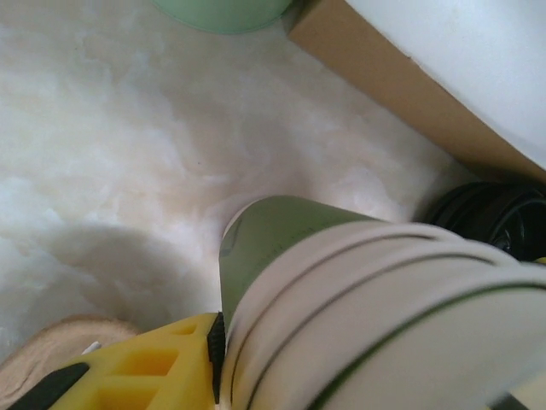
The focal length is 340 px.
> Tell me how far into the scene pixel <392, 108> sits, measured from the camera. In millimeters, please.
Its depth is about 199mm.
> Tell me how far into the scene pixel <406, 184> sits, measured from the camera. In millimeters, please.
Its depth is about 216mm.
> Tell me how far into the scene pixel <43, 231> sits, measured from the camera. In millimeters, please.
Its depth is about 168mm.
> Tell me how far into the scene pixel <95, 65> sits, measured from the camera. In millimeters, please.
Its depth is about 160mm.
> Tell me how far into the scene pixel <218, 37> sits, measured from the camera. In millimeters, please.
Its depth is about 172mm.
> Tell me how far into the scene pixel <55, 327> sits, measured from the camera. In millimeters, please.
Its depth is about 138mm.
